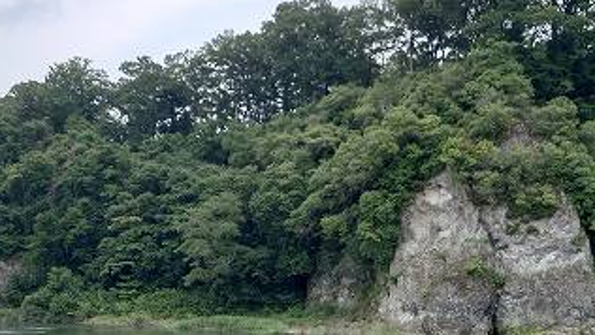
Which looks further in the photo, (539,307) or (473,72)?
(473,72)

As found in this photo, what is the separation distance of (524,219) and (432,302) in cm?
950

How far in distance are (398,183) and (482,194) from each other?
7.38 metres

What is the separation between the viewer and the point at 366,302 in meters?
76.8

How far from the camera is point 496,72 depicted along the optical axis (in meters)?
77.0

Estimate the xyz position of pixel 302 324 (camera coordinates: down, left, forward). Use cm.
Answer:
(1374, -41, 7825)

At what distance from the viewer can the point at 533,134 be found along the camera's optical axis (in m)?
73.5

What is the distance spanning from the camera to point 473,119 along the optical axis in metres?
74.3

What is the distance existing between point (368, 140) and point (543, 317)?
20.5m

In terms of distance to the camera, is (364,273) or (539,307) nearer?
(539,307)

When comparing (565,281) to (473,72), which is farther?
(473,72)

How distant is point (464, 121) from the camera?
248 ft

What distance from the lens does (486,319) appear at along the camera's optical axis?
68055 mm

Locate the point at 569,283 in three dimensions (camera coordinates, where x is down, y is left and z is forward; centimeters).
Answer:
(851, -1996, 6628)

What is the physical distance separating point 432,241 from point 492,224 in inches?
193

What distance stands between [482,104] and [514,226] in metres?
11.3

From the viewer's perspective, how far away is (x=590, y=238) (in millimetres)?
69957

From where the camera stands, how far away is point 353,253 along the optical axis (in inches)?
3133

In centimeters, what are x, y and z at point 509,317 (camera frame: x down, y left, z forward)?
(1118, -1581, 6722)

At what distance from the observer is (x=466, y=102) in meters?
77.4

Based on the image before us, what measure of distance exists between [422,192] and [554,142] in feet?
36.5
